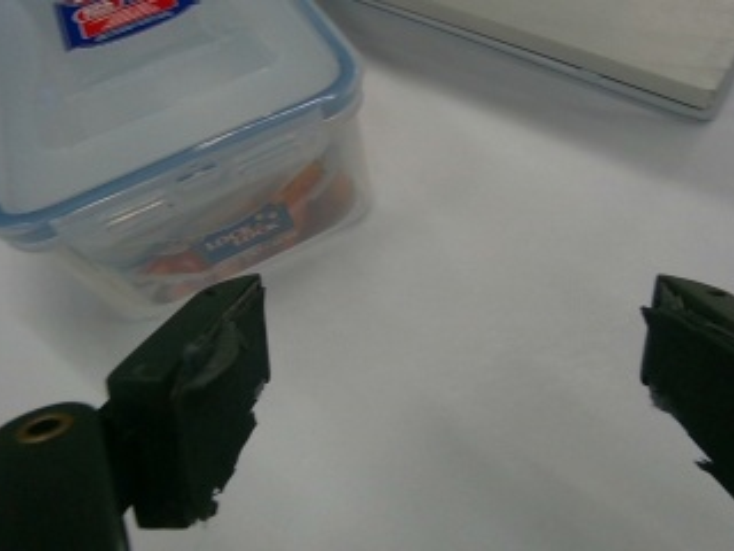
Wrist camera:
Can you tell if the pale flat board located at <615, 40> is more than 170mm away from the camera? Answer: Yes
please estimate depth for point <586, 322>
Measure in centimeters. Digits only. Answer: 17.5
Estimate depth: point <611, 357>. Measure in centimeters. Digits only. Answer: 16.7
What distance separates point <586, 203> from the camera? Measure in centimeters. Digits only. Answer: 20.1
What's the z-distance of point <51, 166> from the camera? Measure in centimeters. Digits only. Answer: 15.9
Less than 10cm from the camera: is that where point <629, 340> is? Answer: No
